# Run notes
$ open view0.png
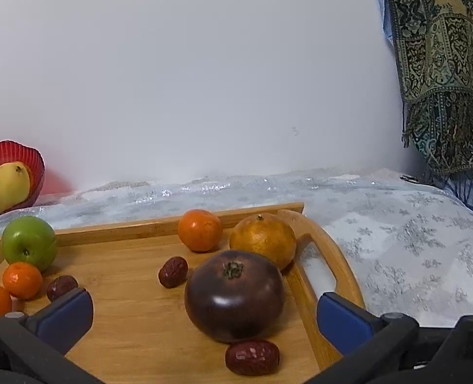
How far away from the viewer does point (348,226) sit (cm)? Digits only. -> 38.3
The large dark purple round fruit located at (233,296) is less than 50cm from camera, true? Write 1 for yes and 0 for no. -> 1
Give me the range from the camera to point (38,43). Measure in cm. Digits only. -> 59.8
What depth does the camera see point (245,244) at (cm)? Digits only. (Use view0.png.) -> 27.6
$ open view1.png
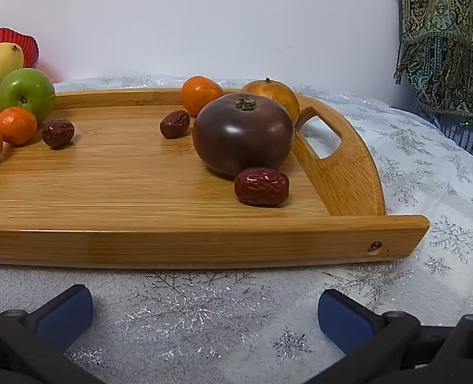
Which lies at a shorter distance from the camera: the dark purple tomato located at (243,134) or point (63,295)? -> point (63,295)
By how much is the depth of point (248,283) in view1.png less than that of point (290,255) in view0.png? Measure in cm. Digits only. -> 11.3
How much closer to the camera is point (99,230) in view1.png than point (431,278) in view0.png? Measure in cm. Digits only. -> 12.5
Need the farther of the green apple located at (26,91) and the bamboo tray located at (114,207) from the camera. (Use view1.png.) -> green apple
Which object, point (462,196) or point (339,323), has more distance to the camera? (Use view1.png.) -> point (462,196)
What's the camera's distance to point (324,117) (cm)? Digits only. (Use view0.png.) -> 68.1
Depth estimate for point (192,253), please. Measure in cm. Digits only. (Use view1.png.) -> 15.9
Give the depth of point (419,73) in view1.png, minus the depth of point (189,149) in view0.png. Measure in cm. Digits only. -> -14.4
